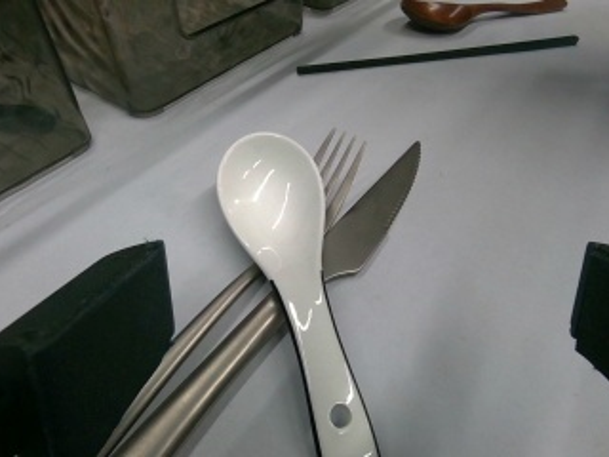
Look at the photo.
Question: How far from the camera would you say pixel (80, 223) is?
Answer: 175 mm

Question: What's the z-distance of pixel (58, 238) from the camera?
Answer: 169 mm

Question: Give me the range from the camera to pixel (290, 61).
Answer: 271 mm

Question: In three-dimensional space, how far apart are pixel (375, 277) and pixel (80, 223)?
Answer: 122 mm

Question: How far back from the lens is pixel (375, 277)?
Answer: 162 mm

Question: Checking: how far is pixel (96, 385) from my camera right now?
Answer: 66 mm

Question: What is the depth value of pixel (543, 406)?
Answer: 131 mm

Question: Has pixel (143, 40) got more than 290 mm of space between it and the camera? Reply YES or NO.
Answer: NO

